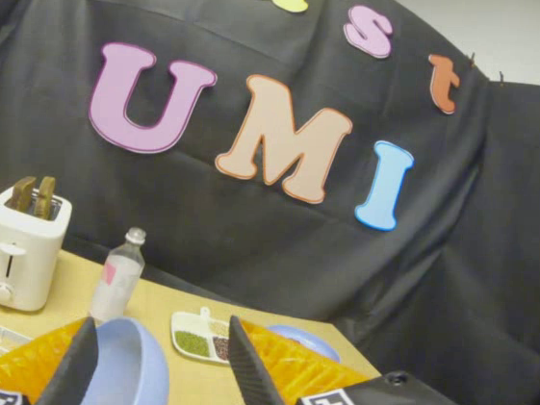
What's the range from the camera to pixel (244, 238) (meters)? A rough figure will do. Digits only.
0.86
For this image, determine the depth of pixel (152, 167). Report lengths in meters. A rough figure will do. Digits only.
0.76
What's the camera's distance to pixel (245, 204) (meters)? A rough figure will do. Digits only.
0.85
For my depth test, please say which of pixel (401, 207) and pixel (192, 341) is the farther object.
pixel (401, 207)
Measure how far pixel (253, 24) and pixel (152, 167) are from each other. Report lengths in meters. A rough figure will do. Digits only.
0.58
